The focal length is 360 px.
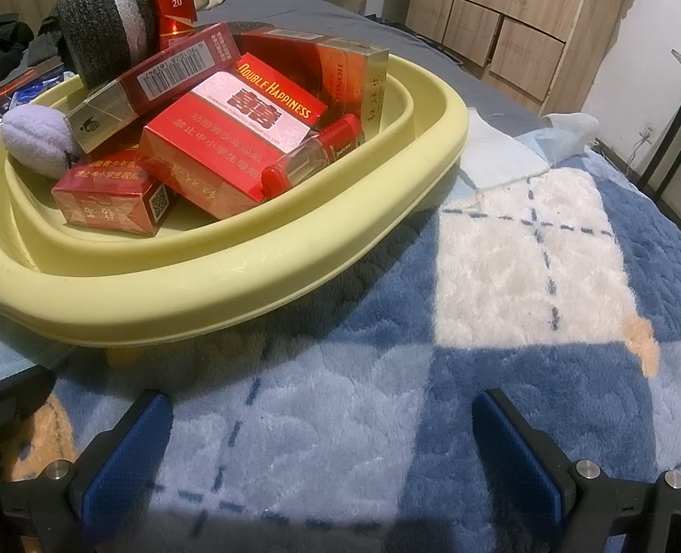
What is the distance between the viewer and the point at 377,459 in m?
0.108

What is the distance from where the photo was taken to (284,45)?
196mm

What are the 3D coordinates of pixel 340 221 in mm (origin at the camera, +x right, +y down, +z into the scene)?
(0, -18, 120)

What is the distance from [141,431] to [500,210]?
7.56 inches

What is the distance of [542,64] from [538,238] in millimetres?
1665

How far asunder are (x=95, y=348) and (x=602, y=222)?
0.274m

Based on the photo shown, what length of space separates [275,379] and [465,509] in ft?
0.258

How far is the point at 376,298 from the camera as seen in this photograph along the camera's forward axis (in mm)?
147

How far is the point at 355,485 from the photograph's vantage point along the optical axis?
10.2cm

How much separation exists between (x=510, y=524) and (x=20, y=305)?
6.74 inches

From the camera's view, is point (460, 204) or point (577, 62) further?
point (577, 62)

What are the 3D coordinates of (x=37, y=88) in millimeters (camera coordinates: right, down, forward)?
(-296, -192, 235)

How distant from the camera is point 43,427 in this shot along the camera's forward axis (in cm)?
9.3

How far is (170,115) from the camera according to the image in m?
0.142

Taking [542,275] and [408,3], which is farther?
[408,3]

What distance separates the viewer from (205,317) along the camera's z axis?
9.8 cm

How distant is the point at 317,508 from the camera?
97mm

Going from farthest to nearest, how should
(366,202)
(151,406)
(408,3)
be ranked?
(408,3)
(366,202)
(151,406)

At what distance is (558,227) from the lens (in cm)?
18.0

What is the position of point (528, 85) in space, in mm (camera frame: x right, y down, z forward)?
(883, -892, 1396)

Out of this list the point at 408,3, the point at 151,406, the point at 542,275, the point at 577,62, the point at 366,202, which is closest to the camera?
the point at 151,406

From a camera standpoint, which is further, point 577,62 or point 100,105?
point 577,62

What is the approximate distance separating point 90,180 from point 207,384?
0.385 feet
